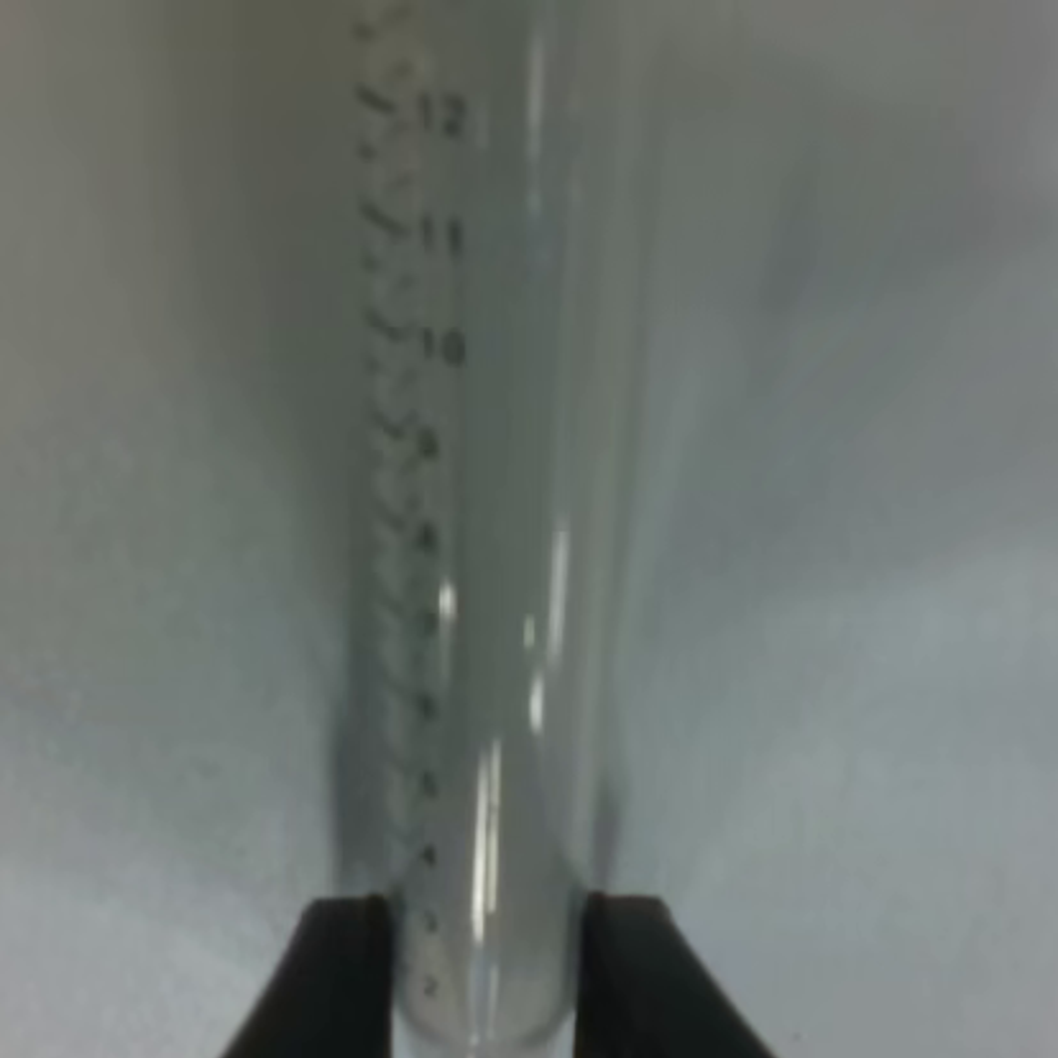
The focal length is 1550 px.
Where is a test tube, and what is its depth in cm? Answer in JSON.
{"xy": [507, 108], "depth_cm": 10.2}
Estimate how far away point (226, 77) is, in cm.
9.9
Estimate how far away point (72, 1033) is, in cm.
13.9
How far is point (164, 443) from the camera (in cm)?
11.1
